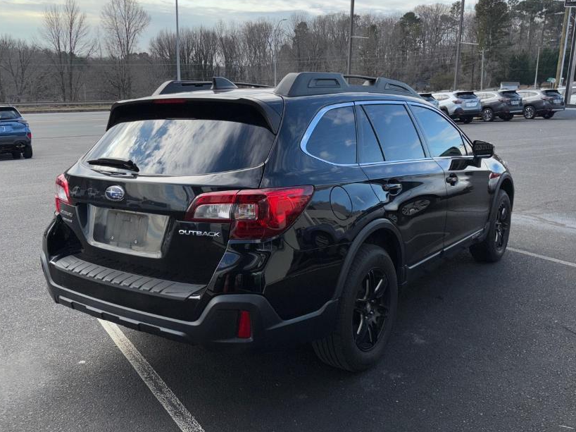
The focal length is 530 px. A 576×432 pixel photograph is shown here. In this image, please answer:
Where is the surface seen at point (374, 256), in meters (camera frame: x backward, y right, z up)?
(-3.31, 0.54, -0.25)

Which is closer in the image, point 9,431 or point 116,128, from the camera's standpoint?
point 9,431

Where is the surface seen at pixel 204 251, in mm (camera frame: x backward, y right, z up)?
(-2736, -429, -184)

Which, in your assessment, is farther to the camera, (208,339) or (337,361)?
(337,361)

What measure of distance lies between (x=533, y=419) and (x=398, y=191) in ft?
5.19

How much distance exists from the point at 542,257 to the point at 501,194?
95 centimetres

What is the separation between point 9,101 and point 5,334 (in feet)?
224

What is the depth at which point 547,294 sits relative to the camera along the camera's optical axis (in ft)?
15.5

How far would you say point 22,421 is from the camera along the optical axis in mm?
2924

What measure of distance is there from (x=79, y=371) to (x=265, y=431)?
1.37m

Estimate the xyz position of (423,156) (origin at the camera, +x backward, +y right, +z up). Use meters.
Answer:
(-4.14, 1.06, 0.47)

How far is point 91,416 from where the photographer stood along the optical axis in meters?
2.96

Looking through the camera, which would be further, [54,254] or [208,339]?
[54,254]

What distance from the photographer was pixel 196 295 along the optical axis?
2.73m

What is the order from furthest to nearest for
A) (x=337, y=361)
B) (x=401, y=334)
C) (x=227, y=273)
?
1. (x=401, y=334)
2. (x=337, y=361)
3. (x=227, y=273)

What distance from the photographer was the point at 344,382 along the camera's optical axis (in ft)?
10.9

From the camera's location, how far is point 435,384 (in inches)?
128

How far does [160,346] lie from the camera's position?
381 centimetres

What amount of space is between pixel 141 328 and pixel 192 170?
0.91 m

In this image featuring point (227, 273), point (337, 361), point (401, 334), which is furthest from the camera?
point (401, 334)

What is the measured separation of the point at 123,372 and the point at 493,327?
271 centimetres

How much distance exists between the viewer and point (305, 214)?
112 inches

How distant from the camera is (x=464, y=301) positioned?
457 cm
